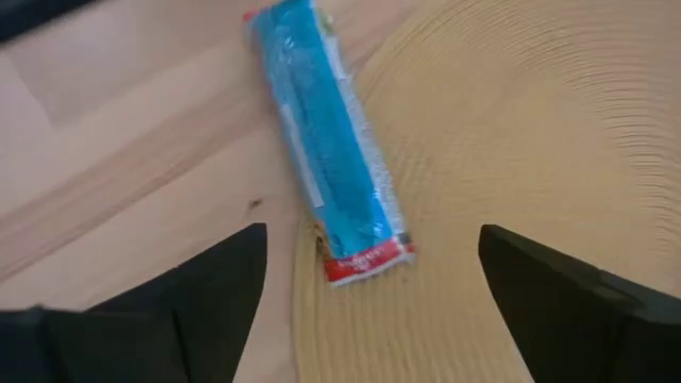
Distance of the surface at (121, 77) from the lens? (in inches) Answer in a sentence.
The surface at (121, 77) appears at a camera distance of 6.2 in.
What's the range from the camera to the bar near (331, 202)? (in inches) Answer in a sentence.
The bar near (331, 202) lies at roughly 5.7 in from the camera.
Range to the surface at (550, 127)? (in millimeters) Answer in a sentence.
In this image, the depth of the surface at (550, 127) is roughly 182 mm.
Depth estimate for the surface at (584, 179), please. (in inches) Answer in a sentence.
The camera sees the surface at (584, 179) at a depth of 7.1 in.
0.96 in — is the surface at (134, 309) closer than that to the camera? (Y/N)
N
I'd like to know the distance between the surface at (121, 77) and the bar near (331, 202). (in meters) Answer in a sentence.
Measured in 3D, the distance from the surface at (121, 77) to the bar near (331, 202) is 0.114 m.
